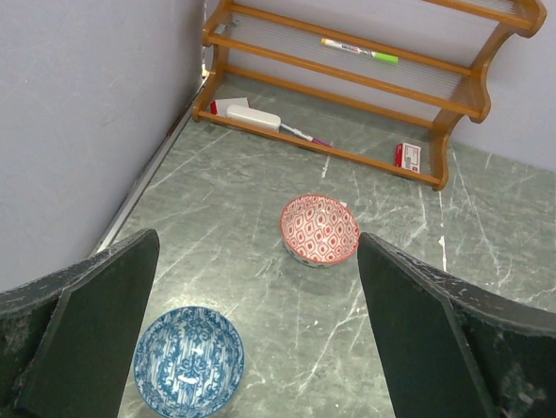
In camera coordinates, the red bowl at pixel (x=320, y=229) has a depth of fifty-eight centimetres.
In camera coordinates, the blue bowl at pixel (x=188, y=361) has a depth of forty-four centimetres.
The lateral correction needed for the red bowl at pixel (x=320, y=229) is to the right.
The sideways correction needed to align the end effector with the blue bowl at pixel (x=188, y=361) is nine centimetres to the left.
